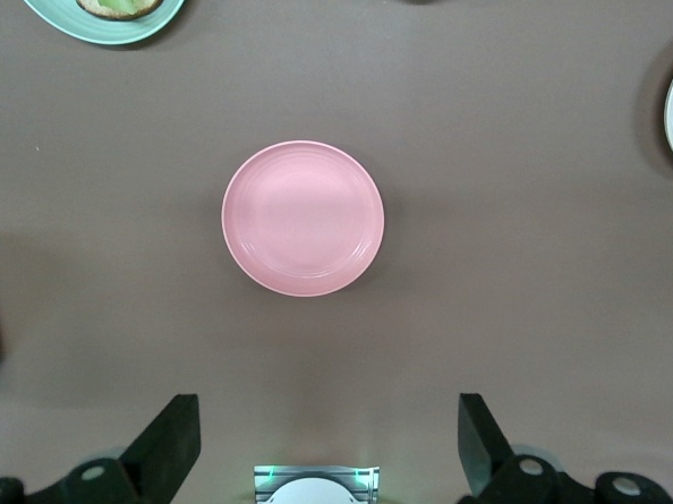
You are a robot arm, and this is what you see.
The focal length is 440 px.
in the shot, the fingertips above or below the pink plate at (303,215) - below
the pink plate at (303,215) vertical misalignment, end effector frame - up 5.4 cm
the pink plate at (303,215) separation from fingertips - 41.3 cm
